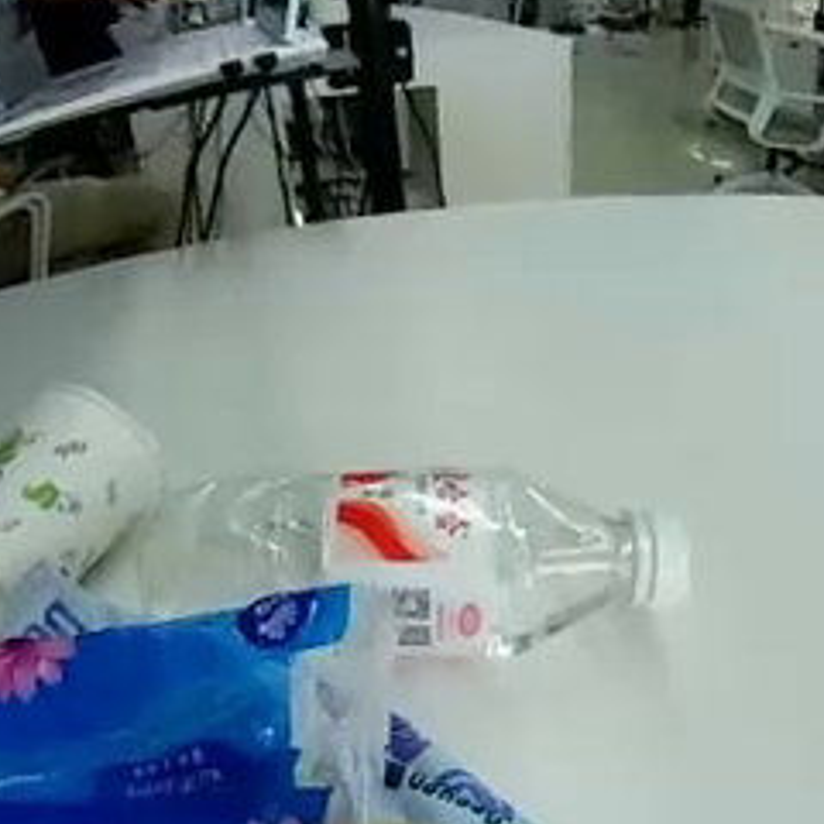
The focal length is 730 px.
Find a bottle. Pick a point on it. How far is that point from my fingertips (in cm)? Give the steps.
Where the fingertips would meet: pixel (399, 796), depth ≈ 12.8 cm
Bottle: pixel (489, 557), depth ≈ 20.7 cm
Forward = object depth − fingertip depth = 20.7 − 12.8 = 7.9 cm
Right of the fingertips ≈ 3.2 cm
Down from the fingertips ≈ -3.9 cm
Straight-line distance = √(forward² + right² + down²) = √(7.9² + 3.2² + (-3.9)²) = 9.4 cm
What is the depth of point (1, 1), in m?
3.33
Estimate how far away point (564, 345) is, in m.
0.39
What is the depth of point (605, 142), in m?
3.28
